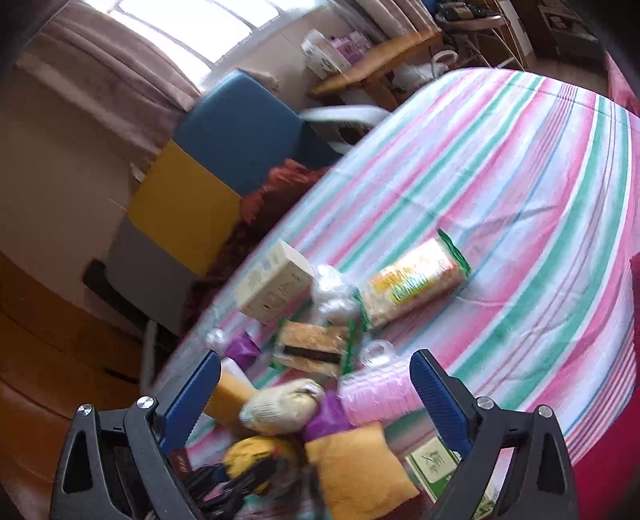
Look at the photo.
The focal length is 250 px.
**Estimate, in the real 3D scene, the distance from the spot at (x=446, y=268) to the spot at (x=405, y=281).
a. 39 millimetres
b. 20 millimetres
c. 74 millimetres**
a

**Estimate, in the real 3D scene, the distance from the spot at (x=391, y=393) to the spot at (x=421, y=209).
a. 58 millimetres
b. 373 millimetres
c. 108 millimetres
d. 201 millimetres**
d

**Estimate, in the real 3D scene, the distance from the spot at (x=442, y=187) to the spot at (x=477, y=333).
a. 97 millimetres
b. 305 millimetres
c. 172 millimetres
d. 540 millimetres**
c

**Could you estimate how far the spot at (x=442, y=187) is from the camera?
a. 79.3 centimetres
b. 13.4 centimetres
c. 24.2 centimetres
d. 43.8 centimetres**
c

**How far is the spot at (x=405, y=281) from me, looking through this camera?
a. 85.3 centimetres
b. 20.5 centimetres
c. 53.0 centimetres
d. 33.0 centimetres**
b

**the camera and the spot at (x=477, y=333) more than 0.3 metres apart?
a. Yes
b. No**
b

